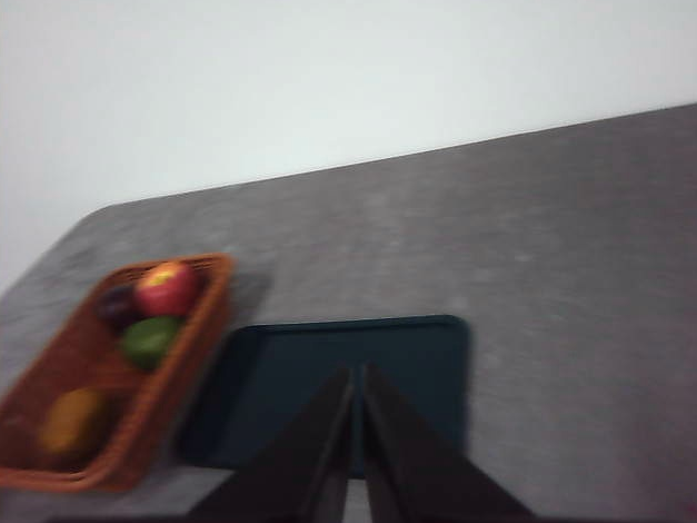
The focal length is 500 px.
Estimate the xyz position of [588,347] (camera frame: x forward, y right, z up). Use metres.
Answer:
(0.412, 0.198, -0.071)

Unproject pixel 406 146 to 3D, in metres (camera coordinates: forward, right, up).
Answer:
(0.775, 0.090, 0.179)

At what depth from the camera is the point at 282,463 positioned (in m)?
0.079

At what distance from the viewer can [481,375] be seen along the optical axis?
0.425 meters

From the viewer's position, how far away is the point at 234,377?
514mm

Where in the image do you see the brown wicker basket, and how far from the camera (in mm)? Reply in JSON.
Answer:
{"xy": [57, 463], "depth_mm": 477}

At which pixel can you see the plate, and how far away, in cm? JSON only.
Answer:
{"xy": [412, 363], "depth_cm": 45.3}

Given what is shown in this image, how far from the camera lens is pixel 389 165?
0.773m

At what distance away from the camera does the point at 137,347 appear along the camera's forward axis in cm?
51.4

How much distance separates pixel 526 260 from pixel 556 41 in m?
0.311

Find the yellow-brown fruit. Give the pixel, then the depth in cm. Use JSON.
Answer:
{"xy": [73, 420], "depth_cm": 46.2}

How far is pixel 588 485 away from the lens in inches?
13.06

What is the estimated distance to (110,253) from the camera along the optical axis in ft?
2.752

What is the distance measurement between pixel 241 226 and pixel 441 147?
32.8 centimetres

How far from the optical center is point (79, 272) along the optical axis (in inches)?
32.23

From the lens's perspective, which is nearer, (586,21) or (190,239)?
(586,21)

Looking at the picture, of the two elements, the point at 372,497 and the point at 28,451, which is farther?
the point at 28,451

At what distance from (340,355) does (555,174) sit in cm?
35.4

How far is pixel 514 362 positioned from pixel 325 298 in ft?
0.739

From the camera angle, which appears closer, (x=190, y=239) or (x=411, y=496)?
(x=411, y=496)
